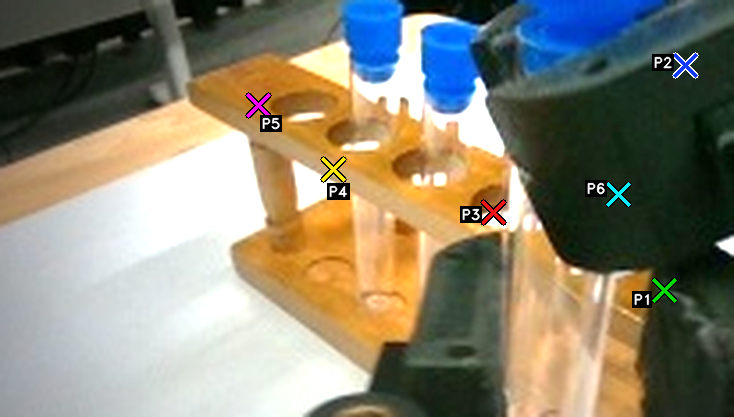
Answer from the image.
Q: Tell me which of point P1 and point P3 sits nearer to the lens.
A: point P1
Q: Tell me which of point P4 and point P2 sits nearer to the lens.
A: point P2
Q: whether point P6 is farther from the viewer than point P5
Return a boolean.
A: false
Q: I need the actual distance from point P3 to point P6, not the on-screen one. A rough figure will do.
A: 134 mm
